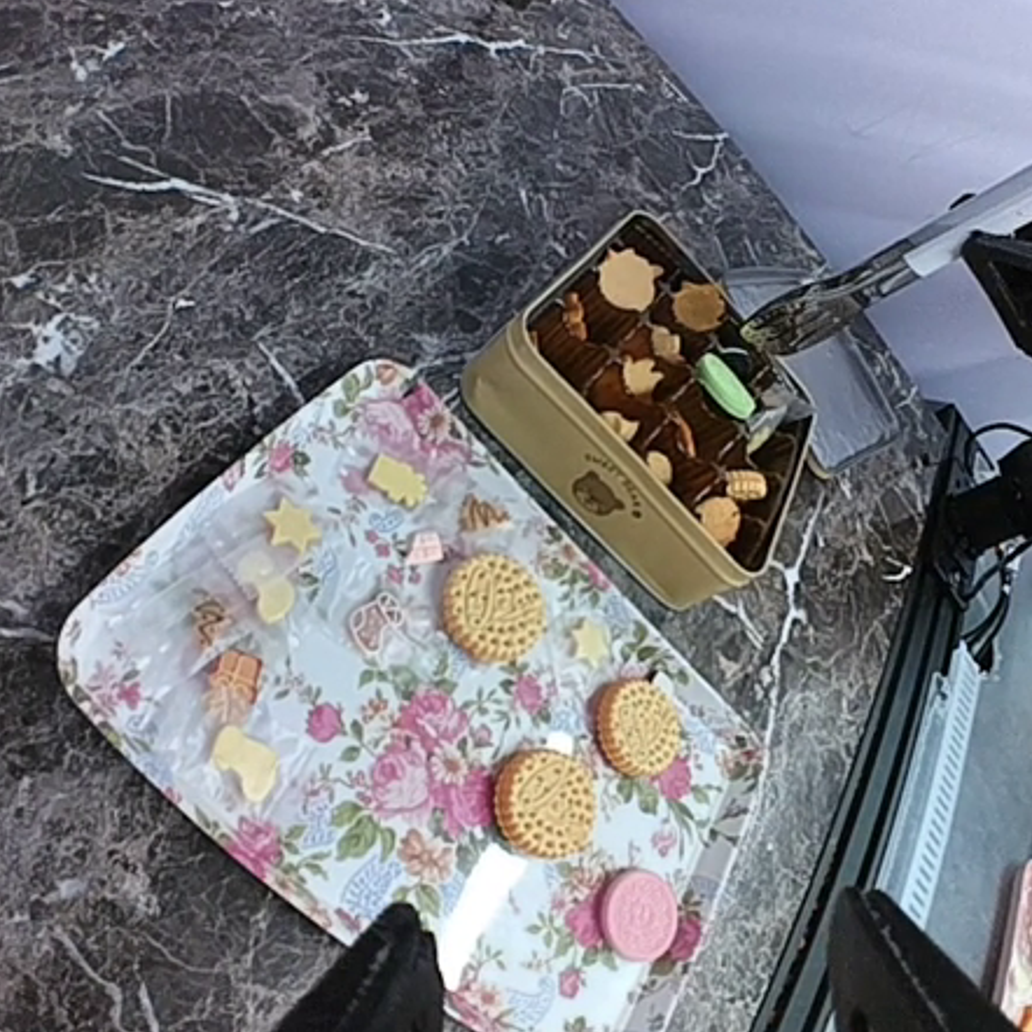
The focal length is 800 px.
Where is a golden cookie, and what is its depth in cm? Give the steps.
Location: (491, 596)
Edge pixels: (454, 570), (532, 647)
Size in the image = sqrt((532 - 454)^2 + (647 - 570)^2) = 110 px
Physical size: about 4.8 cm
Depth = focal length * physical size / size in the image = 800 * 4.8 / 110 = 34.9 cm
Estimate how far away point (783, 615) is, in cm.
50.9
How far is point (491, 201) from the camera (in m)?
0.478
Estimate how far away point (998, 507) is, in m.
0.704
